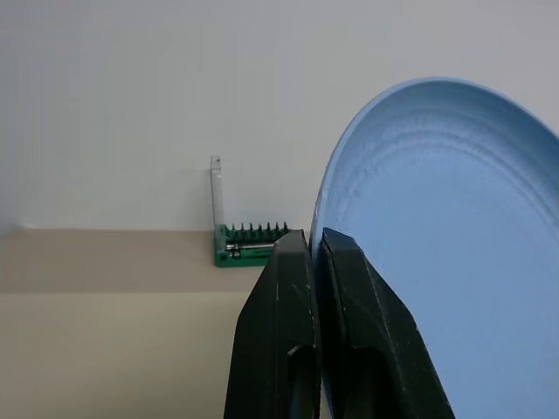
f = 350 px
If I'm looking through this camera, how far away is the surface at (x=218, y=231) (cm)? It's 61.8 centimetres away.
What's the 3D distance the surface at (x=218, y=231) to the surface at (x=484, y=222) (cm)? I get 50.0 centimetres.
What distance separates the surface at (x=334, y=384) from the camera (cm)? It's about 6.6 centimetres away.
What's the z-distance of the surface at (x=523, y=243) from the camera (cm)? Estimated at 17.3 centimetres.
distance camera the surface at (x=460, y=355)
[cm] 12.9 centimetres or so.
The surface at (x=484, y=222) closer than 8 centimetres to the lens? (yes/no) No.
